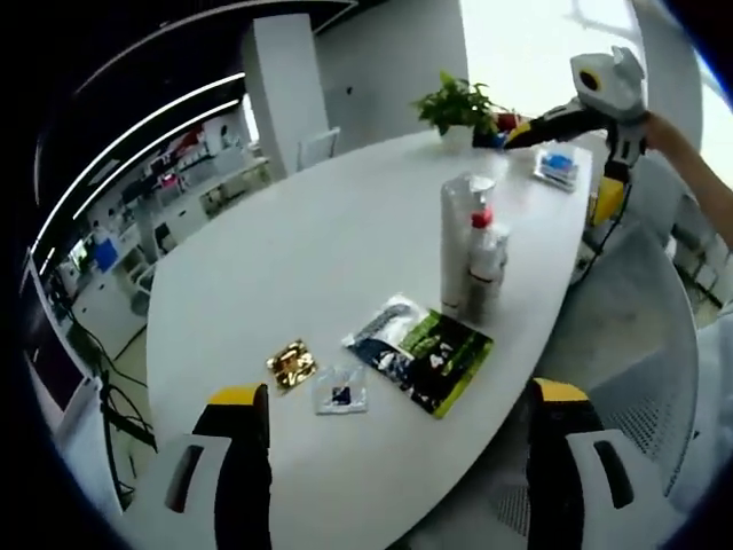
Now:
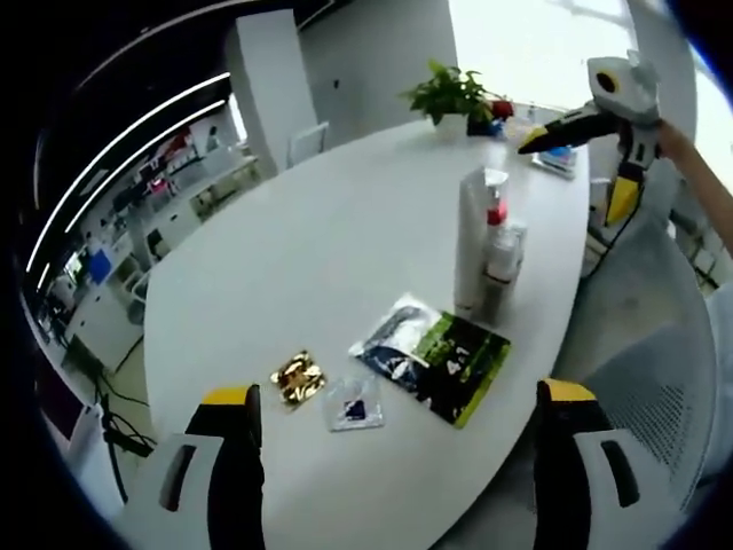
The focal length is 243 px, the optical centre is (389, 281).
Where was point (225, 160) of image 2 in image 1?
[235, 160]
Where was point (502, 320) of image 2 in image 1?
[486, 319]
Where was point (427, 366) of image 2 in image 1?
[412, 358]
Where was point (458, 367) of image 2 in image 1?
[441, 361]
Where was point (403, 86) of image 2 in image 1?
[414, 95]
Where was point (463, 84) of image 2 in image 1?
[470, 96]
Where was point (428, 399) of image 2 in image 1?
[411, 389]
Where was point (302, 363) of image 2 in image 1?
[297, 351]
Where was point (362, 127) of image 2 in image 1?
[372, 135]
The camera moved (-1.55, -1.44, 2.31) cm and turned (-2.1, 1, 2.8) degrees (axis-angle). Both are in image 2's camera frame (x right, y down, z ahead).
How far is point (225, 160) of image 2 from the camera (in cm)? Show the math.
Same point in image 1: (235, 160)
Lens distortion: too large to triangulate
Estimated depth ~ 200.7 cm
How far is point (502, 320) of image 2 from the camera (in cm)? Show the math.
Same point in image 1: (486, 319)
Lens distortion: too large to triangulate
Estimated depth ~ 28.0 cm
